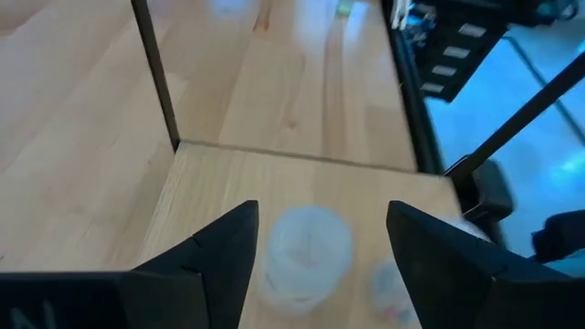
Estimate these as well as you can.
Input: What's the distance to point (x=68, y=269) from the camera position?
Output: The distance from the camera to point (x=68, y=269) is 7.3 inches.
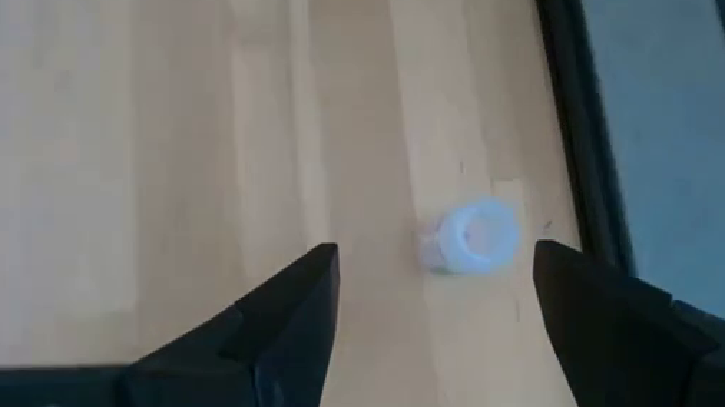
Input: What's the distance to the white-topped medicine bottle at (x=474, y=237) from the camera position?
Output: The distance from the camera to the white-topped medicine bottle at (x=474, y=237) is 7.7 inches.
